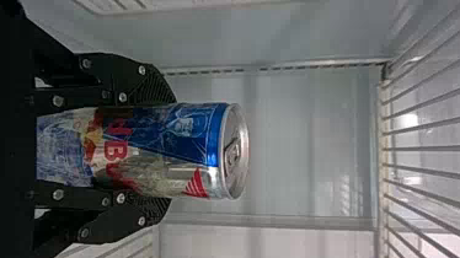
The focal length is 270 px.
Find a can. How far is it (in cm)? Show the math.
Location: (167, 150)
Opposite edges: (142, 107), (142, 194)
Span in pixels = 194 - 107 = 87 px
Real span ~ 4.5 cm
Distance = focal length * real span / span in pixels = 270 * 4.5 / 87 = 14.0 cm
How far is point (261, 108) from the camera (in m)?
0.338
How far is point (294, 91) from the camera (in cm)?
33.2
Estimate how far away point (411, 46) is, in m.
0.224
